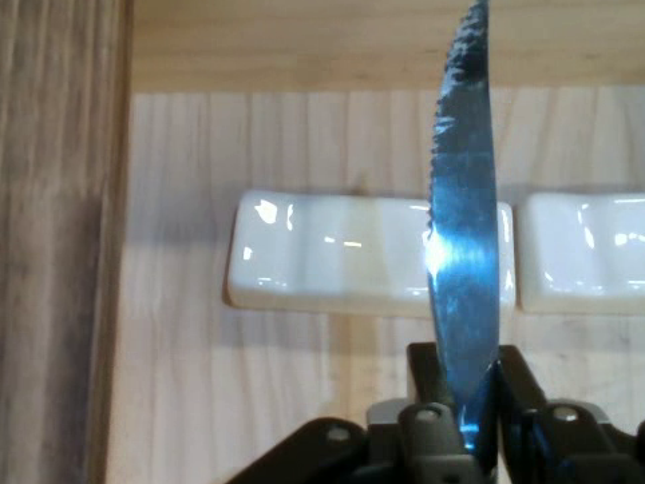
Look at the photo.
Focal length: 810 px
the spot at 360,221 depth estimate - 30.2 centimeters
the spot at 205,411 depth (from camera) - 30.1 centimeters
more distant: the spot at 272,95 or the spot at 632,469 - the spot at 272,95
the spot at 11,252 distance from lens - 20.3 centimeters
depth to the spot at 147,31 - 29.2 centimeters
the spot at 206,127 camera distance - 33.3 centimeters
